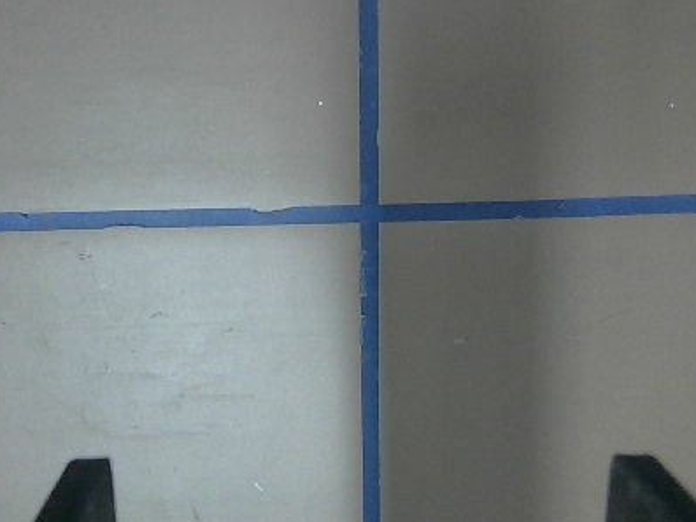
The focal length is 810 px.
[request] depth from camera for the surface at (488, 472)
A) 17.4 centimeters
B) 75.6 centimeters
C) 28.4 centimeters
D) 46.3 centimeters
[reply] D
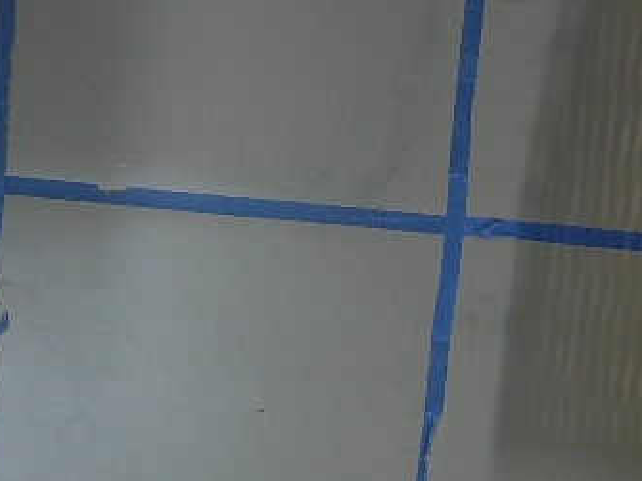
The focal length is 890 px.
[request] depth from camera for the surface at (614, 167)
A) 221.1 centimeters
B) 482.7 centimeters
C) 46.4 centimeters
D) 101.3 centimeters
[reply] C
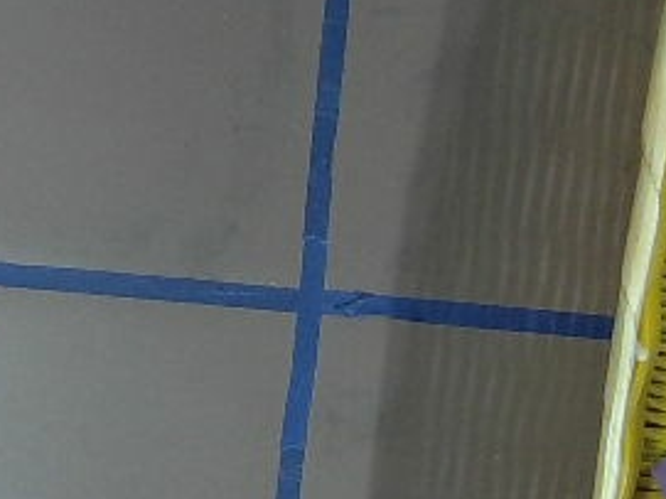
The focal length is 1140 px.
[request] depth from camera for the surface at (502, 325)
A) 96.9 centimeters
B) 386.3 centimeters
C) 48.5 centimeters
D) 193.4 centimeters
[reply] C
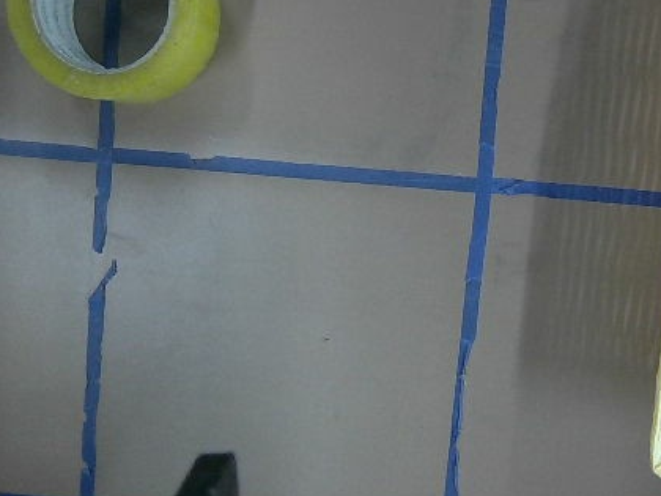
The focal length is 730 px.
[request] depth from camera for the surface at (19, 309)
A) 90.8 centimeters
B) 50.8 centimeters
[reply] B
